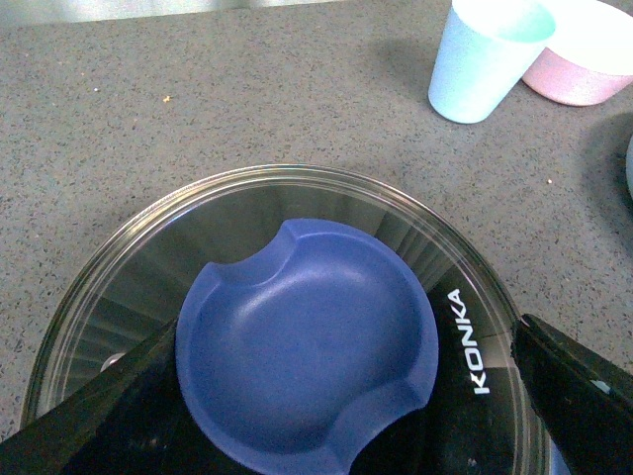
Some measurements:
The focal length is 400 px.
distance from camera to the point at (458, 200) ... 11.5 inches
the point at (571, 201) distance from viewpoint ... 11.9 inches
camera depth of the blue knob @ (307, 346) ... 3.8 inches
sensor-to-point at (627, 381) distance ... 2.9 inches
